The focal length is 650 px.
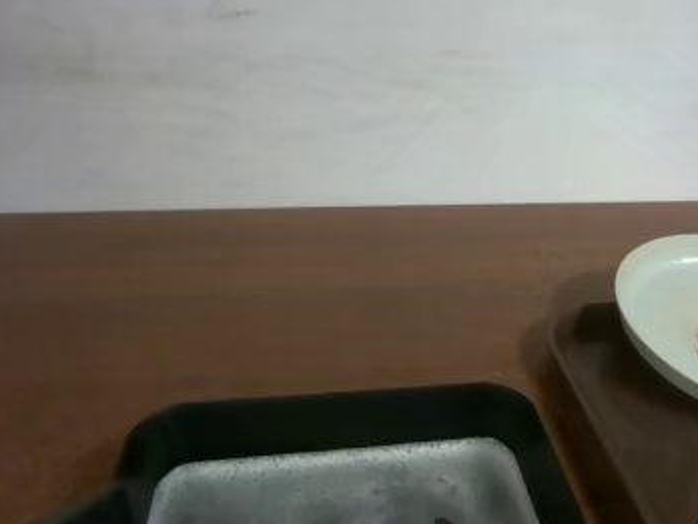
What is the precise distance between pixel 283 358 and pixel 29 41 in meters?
0.330

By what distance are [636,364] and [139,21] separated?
450 millimetres

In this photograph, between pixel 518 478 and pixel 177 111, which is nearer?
pixel 518 478

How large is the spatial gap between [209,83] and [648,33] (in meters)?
0.390

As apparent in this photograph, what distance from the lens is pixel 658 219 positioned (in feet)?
1.974

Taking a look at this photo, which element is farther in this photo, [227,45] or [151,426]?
[227,45]

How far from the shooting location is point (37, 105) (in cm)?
56.9

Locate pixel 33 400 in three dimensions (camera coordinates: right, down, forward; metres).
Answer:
(-0.169, 0.076, 0.385)

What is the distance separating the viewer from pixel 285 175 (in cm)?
60.7

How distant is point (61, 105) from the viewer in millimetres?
571

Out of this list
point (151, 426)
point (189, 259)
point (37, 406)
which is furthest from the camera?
point (189, 259)

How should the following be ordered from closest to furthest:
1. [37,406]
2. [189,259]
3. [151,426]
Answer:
1. [151,426]
2. [37,406]
3. [189,259]

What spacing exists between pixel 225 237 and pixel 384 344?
0.654 feet

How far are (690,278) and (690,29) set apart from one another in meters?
0.261

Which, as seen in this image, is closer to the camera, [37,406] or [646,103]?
[37,406]

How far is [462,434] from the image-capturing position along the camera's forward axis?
33.1cm

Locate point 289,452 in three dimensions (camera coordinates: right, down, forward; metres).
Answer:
(-0.028, 0.095, 0.330)

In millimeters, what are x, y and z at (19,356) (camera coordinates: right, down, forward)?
(-193, 57, 423)

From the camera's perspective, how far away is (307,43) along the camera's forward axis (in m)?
0.557

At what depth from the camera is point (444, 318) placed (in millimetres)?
449

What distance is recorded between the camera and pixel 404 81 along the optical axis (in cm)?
57.5

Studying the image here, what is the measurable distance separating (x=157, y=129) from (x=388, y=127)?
7.61 inches

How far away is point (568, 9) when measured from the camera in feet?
1.812
